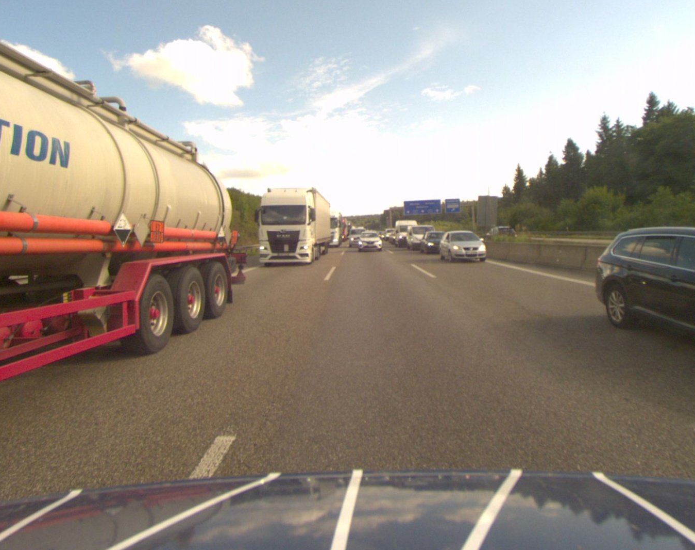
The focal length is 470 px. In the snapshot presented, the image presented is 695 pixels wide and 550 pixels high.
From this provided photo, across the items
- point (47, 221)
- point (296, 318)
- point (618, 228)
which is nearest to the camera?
point (47, 221)

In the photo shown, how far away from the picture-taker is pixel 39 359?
16.4ft

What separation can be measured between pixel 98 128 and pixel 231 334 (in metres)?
3.80

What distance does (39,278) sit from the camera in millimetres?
5299

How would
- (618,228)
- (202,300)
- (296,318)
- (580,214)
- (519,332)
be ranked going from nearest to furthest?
(519,332) < (202,300) < (296,318) < (618,228) < (580,214)

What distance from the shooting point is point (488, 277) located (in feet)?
51.2

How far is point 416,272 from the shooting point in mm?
17934

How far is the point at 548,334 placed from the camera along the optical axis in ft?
24.0

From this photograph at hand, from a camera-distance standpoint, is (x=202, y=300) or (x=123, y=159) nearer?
(x=123, y=159)

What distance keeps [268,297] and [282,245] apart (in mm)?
10293

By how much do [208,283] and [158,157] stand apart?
2355mm

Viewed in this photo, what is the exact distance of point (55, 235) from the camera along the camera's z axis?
4.82 meters

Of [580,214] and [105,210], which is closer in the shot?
[105,210]

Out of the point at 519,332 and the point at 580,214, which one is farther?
the point at 580,214

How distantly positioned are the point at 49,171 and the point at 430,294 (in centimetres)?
912

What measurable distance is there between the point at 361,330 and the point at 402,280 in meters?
7.59

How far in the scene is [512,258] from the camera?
22.2 meters

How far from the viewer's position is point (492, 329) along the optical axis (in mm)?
7776

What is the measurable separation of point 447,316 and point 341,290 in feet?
15.9

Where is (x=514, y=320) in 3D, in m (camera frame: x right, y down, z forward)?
(3.01, 0.79, 8.45)

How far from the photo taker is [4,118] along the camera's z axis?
4098mm

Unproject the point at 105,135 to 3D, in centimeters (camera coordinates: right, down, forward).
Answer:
(-325, -189, 627)

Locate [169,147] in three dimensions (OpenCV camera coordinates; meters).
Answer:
(-3.23, -2.34, 8.48)
